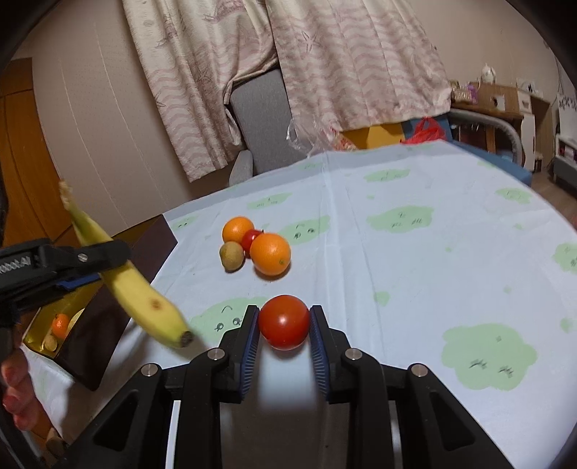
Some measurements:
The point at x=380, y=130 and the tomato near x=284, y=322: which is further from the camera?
point at x=380, y=130

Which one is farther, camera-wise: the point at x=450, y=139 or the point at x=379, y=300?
point at x=450, y=139

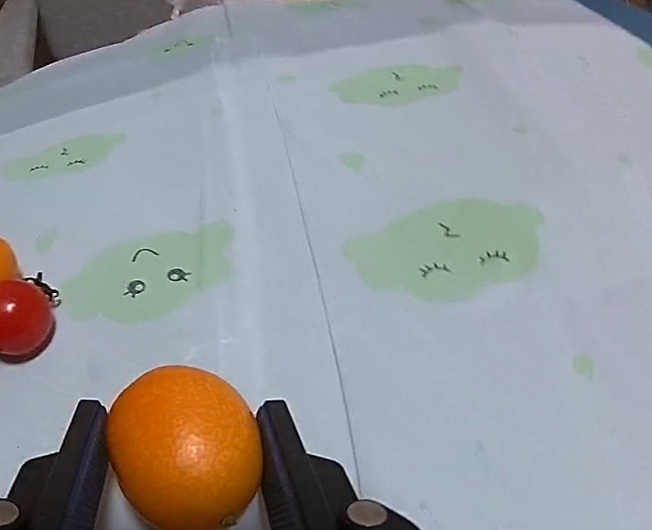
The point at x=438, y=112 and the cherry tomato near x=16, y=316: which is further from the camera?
point at x=438, y=112

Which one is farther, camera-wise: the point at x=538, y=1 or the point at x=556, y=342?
point at x=538, y=1

